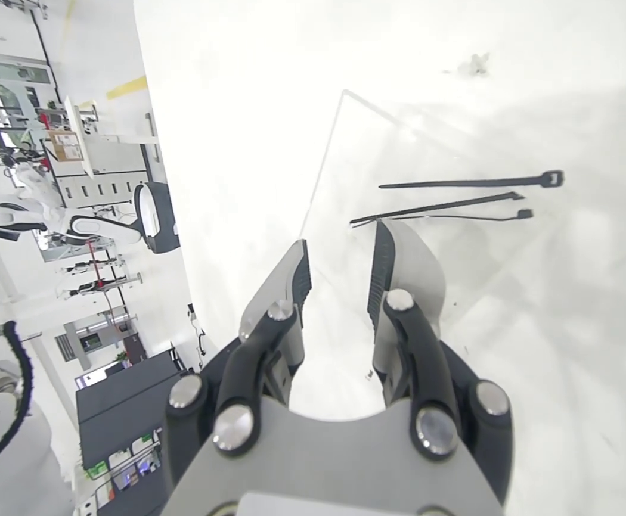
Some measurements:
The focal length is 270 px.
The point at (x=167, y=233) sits 265.7 centimeters from the camera.
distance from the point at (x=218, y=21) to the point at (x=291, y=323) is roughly 29.8 centimeters
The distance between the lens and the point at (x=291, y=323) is 8.6 centimeters.
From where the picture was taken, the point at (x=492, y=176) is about 10.8 centimeters away.
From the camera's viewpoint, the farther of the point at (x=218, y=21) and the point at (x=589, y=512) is the point at (x=218, y=21).
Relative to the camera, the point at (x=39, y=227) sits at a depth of 222.9 centimeters.
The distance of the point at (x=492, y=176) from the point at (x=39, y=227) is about 303.0 centimeters.
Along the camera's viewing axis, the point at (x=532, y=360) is 11.7 centimeters out.
